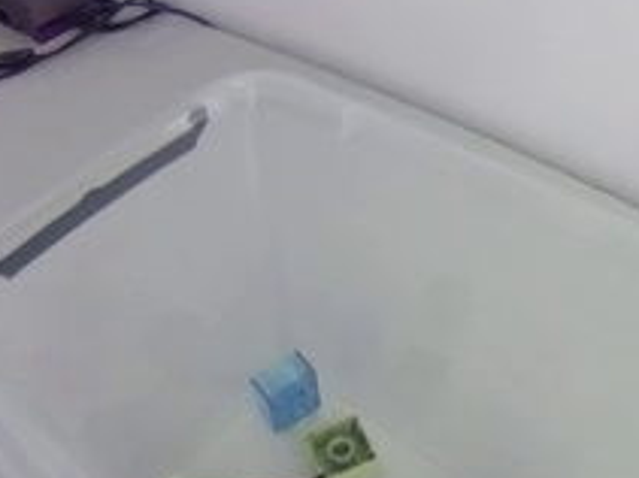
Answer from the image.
- Along the viewing direction, how far away is the spot at pixel x=343, y=40? Tell me briefly.
- Close to 658 mm.
- How far back from the lens is the spot at pixel x=19, y=10? Tell me briefly.
- It's roughly 859 mm from the lens.
- Tell me: the spot at pixel x=582, y=71 or the spot at pixel x=146, y=322, which is nearer the camera? Tell me briefly.
- The spot at pixel x=146, y=322.
- What's the camera depth reading for the spot at pixel x=271, y=431? Tell me briefly.
- Looks like 379 mm.
- Distance of the spot at pixel x=222, y=68 from camera < 300 mm?
- no
